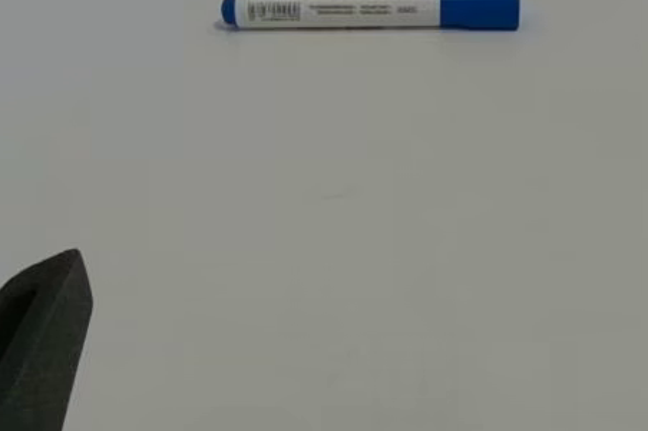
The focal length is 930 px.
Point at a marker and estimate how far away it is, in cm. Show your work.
Location: (350, 9)
Endpoints: (221, 10), (518, 10)
Span in the image = 518 - 221 = 297 px
True span ≈ 14.6 cm
Distance from the camera = focal length · true span / span in the image = 930 · 14.6 / 297 = 45.7 cm
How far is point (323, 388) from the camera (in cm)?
26.8
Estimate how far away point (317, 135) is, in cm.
38.1
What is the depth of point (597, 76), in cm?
41.0
